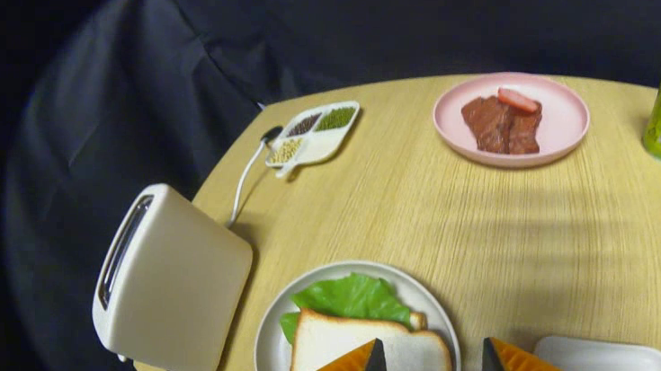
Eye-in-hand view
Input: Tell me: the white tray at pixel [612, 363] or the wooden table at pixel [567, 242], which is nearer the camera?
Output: The white tray
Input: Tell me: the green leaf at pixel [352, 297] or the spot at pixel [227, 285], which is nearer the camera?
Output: The green leaf at pixel [352, 297]
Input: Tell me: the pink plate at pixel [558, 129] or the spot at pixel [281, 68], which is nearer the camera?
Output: The pink plate at pixel [558, 129]
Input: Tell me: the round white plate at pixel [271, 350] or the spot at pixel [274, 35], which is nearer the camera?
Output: The round white plate at pixel [271, 350]
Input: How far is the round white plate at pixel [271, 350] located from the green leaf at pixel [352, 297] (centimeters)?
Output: 11 cm
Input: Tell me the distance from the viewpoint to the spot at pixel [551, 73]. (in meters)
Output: 0.42 m
